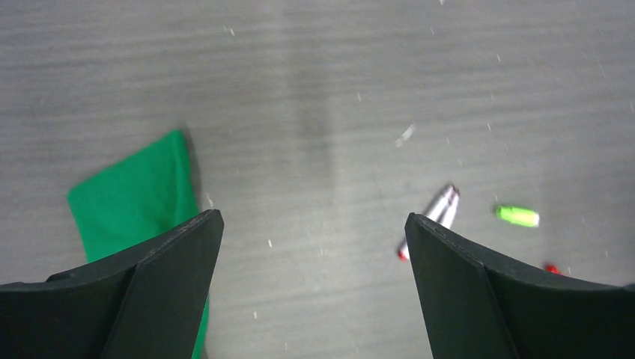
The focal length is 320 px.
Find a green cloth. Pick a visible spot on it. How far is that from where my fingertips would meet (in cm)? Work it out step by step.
Where the fingertips would meet: pixel (312, 220), depth ~ 14.9 cm
Green cloth: pixel (133, 201), depth ~ 26.4 cm
Forward = object depth - fingertip depth = 26.4 - 14.9 = 11.5 cm
Right of the fingertips ~ -14.8 cm
Down from the fingertips ~ -0.1 cm
Straight-line distance = sqrt(forward**2 + right**2 + down**2) = sqrt(11.5**2 + (-14.8)**2 + (-0.1)**2) = 18.7 cm
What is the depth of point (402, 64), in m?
0.287
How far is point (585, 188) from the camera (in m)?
0.326
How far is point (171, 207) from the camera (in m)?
0.265
